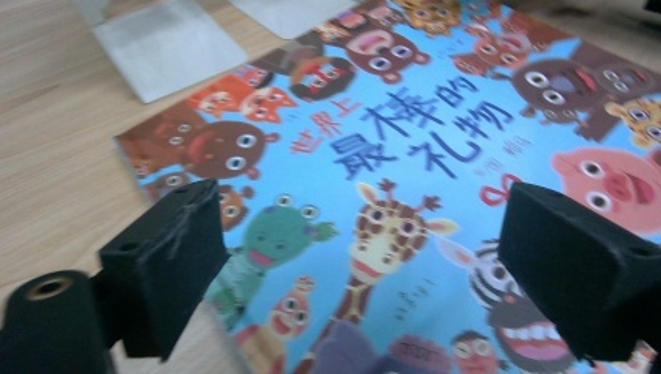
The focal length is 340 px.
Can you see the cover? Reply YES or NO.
YES
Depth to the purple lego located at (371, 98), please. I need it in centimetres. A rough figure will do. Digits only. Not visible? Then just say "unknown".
unknown
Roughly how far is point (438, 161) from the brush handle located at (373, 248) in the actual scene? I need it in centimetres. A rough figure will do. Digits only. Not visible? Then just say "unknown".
unknown
